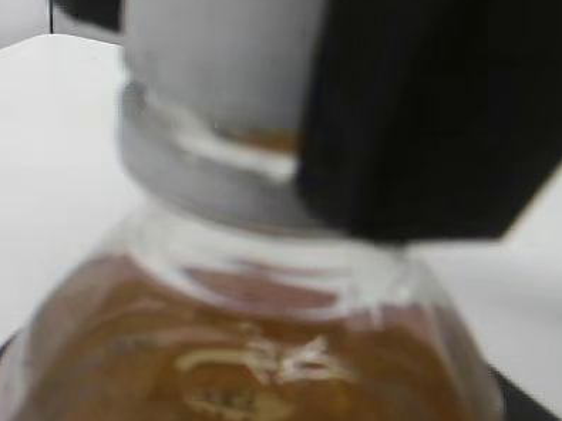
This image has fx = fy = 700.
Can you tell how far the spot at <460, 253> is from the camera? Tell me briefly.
Around 444 millimeters.
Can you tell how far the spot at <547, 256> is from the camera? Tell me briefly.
Around 456 millimeters.
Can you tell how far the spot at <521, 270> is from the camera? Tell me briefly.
Around 437 millimeters.
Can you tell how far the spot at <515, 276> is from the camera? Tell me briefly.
Around 432 millimeters.
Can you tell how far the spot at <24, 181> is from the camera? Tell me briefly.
Around 450 millimeters.
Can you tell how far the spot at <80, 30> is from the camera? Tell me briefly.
Around 740 millimeters.
